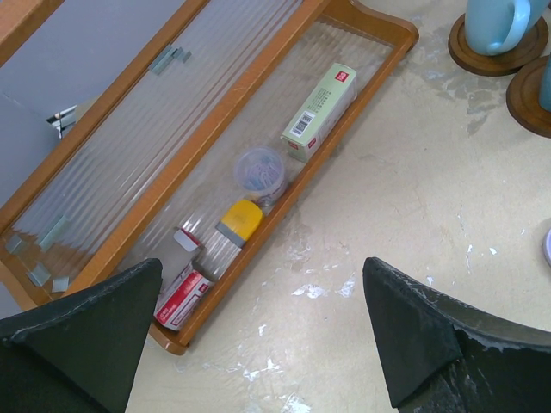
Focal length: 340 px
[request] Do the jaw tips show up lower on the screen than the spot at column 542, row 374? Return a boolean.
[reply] False
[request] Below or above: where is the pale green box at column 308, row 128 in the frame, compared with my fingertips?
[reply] Above
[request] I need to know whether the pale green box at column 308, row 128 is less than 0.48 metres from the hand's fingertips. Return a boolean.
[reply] True
